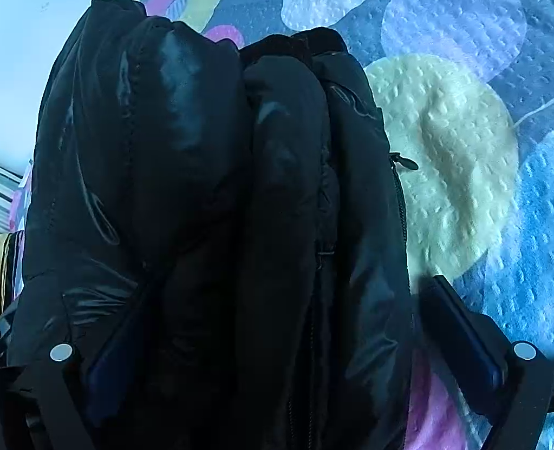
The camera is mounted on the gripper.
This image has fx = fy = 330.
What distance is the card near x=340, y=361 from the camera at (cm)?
not visible
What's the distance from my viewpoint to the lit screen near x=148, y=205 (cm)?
no lit screen visible
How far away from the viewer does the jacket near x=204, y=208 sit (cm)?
~9.5cm
